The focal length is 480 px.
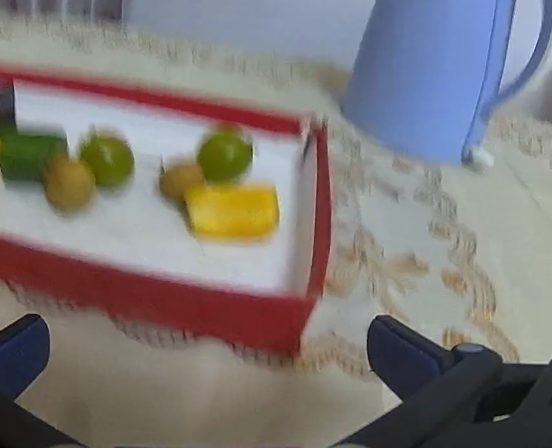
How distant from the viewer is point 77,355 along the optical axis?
17.7 centimetres

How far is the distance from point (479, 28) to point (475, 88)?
0.056 meters

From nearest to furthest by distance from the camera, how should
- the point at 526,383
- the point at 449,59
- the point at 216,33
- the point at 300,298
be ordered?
1. the point at 526,383
2. the point at 300,298
3. the point at 449,59
4. the point at 216,33

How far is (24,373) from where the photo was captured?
0.104 meters

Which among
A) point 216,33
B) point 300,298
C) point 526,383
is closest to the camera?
point 526,383

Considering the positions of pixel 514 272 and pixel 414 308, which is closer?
pixel 414 308

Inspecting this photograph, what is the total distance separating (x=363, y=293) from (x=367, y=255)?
3.6cm

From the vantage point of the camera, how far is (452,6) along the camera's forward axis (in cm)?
37.8

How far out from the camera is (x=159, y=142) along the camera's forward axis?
334 mm

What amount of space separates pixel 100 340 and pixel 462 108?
1.227 feet

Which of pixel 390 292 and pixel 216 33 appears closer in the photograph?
pixel 390 292

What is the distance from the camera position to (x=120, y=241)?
243 millimetres

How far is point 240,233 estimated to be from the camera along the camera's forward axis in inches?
10.11

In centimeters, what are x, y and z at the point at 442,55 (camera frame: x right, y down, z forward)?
(15.4, -14.8, 40.0)

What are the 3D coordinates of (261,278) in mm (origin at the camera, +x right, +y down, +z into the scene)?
(-7, 28, 243)

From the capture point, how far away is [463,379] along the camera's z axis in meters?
0.080

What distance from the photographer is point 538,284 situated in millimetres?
300

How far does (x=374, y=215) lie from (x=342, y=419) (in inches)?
6.66

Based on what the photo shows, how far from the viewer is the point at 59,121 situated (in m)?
0.331

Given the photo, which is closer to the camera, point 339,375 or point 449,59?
point 339,375

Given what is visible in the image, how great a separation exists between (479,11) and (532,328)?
0.904ft

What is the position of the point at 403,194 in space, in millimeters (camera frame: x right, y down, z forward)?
(99, -22, 365)

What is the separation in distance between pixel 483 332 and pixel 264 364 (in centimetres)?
13.1
